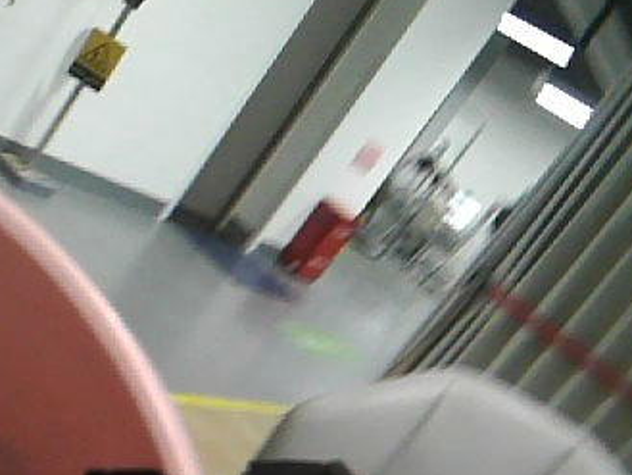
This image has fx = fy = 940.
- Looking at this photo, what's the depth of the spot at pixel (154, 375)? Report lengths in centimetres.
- It's roughly 10.2 cm from the lens.
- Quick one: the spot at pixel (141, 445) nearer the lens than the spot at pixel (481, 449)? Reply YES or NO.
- YES.
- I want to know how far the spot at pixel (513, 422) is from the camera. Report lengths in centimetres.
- I'd say 114.1 cm.
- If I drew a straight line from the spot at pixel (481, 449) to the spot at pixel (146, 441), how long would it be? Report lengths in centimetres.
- Straight line: 104.3 cm.
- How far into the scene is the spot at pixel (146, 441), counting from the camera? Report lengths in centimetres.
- 12.2 cm or so.
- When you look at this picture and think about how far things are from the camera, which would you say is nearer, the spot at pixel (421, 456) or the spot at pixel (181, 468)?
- The spot at pixel (181, 468) is closer to the camera.
